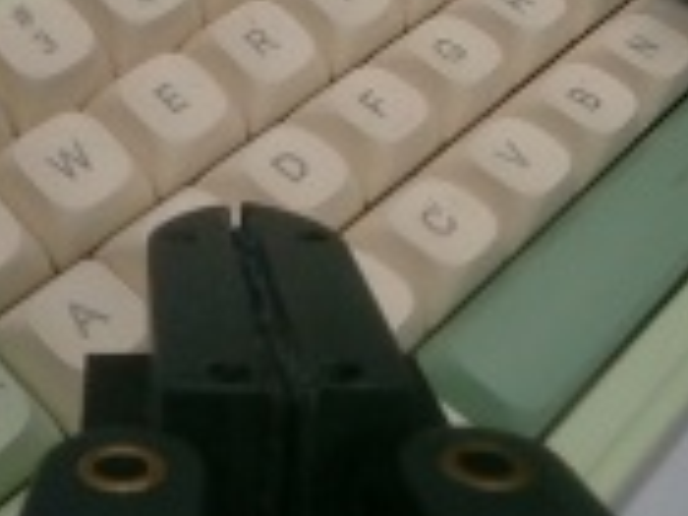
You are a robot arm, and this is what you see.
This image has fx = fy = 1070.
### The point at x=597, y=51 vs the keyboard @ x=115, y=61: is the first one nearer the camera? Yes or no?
No

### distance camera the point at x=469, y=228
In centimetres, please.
15.1 centimetres

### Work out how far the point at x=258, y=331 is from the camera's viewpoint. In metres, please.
0.083 metres

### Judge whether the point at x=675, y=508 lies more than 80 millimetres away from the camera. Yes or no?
Yes

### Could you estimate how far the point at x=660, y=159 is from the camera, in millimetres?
171 millimetres

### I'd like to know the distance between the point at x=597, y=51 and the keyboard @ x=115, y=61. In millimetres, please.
78 millimetres

